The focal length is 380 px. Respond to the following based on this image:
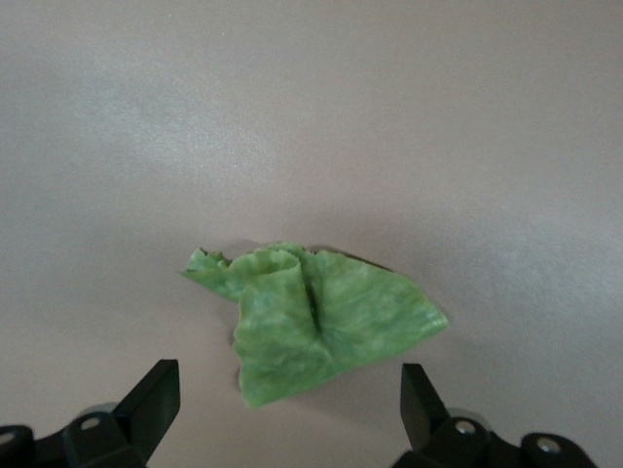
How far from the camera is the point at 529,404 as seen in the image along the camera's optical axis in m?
0.221

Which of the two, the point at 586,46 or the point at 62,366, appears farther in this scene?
the point at 62,366

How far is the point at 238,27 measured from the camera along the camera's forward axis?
19.8cm

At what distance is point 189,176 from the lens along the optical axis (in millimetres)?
208

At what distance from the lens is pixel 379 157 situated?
0.205 meters

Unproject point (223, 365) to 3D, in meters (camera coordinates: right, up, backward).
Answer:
(-0.054, -0.075, -0.222)

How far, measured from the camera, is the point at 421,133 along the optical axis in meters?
0.203

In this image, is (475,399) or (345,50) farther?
(475,399)

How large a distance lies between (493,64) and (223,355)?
22.0 centimetres

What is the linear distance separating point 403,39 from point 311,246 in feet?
0.394

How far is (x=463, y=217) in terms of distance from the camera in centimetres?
20.9

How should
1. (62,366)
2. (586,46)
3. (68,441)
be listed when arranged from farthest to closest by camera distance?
(62,366)
(586,46)
(68,441)

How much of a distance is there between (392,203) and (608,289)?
0.133m

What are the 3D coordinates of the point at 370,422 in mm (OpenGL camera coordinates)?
(33, -110, -225)

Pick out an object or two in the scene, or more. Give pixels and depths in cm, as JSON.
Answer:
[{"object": "leaf", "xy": [321, 322], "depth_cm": 20.8}]

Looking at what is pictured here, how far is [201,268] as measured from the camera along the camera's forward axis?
0.694 feet

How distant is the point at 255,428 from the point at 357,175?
0.161 m

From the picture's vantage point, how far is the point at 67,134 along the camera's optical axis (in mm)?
206
